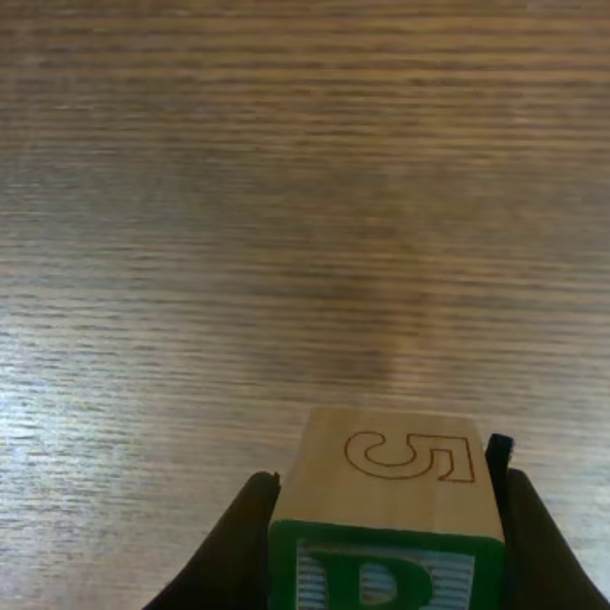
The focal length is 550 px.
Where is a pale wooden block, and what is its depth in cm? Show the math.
Position in the image: (385, 519)
Edges: (275, 509), (495, 509)
Size in pixels = 495 - 275 = 220 px
Real size ≈ 3.0 cm
Distance from the camera = focal length * real size / size in pixels = 550 * 3.0 / 220 = 7.5 cm
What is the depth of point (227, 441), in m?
0.13
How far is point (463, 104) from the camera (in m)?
0.10
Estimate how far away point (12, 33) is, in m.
0.11
